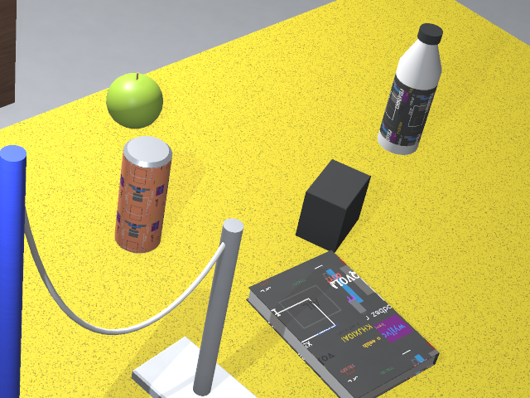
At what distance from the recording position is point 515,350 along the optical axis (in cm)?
124.4

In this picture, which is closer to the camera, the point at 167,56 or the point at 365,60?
the point at 365,60

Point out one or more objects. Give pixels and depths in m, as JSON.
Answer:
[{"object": "box", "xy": [332, 206], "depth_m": 1.277}, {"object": "bottle", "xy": [411, 93], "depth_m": 1.421}]

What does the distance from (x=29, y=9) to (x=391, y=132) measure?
2107 millimetres

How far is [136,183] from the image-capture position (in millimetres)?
1193

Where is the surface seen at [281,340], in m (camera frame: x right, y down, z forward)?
(0.018, 0.152, 1.199)

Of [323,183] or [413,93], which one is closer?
[323,183]

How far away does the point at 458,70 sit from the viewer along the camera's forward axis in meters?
1.669

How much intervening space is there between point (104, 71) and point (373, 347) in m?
2.109

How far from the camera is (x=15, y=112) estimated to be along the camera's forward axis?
9.661 feet

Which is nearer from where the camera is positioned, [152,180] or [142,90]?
[152,180]

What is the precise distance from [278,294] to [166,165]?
18.8 centimetres

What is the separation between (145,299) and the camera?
47.68 inches

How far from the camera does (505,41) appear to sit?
69.16 inches

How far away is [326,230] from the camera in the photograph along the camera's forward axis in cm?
130.2

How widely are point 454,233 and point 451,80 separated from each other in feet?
1.135

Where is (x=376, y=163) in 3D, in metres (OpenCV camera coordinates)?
(0.146, -0.046, 1.462)

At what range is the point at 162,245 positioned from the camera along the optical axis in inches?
50.41
